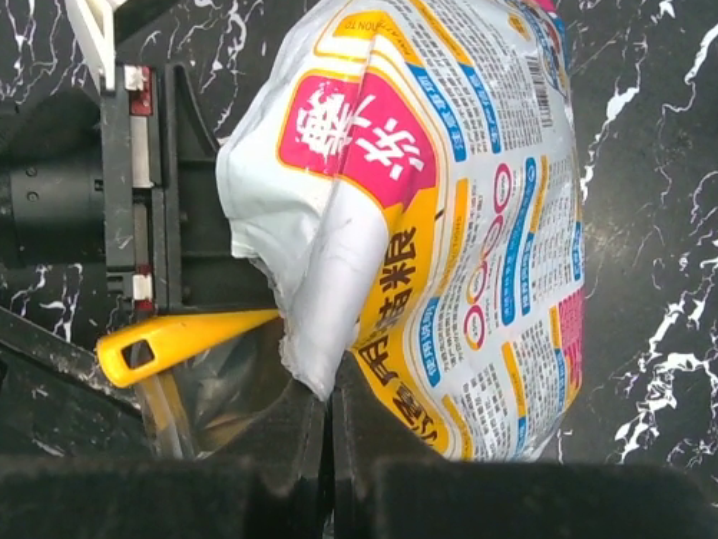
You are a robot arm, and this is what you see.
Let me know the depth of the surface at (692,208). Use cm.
It's 41.4cm away.
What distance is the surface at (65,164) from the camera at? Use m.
The surface at (65,164) sits about 0.207m away.
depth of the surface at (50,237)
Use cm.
Looks like 21.0cm.
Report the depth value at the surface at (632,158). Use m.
Roughly 0.415m.
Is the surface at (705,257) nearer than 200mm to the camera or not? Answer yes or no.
no
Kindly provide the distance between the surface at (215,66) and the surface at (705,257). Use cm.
I'd say 39.5cm.
